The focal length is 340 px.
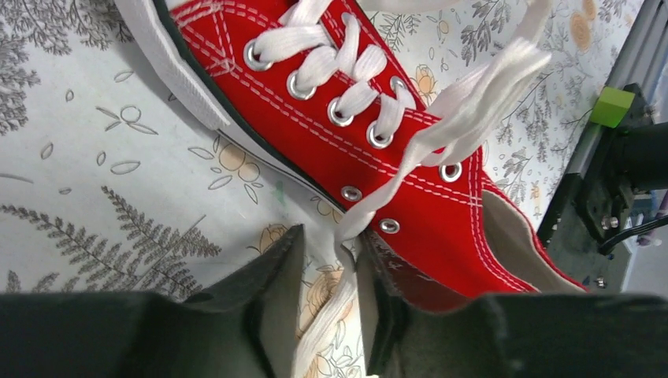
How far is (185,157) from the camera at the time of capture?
13.9 cm

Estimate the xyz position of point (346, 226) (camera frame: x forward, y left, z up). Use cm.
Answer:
(12.4, -0.4, -1.2)

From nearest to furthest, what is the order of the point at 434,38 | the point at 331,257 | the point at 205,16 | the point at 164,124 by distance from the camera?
1. the point at 205,16
2. the point at 164,124
3. the point at 331,257
4. the point at 434,38

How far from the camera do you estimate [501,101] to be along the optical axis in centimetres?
9.1

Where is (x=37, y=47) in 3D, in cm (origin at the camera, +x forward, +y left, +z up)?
(11.7, 10.4, 5.1)

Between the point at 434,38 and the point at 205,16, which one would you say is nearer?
the point at 205,16

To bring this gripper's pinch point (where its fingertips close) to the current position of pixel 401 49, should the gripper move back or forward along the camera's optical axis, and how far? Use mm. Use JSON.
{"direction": "forward", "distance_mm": 58}

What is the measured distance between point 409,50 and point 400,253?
13.4 centimetres

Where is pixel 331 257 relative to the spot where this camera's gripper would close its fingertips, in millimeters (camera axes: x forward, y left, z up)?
(21, 0, -14)

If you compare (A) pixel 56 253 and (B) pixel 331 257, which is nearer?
(A) pixel 56 253

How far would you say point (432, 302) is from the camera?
6.9 centimetres

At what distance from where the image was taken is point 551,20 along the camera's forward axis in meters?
0.31

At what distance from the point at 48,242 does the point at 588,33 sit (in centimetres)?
46.4

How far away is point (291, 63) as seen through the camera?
111 mm

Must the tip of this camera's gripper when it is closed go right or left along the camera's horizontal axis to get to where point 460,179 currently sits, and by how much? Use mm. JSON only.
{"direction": "right", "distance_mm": 49}

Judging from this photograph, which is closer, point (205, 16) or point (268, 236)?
point (205, 16)

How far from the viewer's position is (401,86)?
0.13 m

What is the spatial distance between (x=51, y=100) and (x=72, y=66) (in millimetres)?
15

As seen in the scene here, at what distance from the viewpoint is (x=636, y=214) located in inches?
14.46

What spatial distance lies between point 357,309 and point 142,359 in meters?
0.15

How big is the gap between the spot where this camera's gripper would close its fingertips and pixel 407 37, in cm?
13.9

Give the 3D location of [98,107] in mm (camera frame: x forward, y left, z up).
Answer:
(125, 88, 32)

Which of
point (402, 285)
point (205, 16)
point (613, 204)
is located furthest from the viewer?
point (613, 204)

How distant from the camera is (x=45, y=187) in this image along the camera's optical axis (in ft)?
0.38

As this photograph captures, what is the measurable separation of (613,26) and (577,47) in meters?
0.10

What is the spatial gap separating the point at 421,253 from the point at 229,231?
82 mm

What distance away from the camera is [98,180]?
0.12 metres
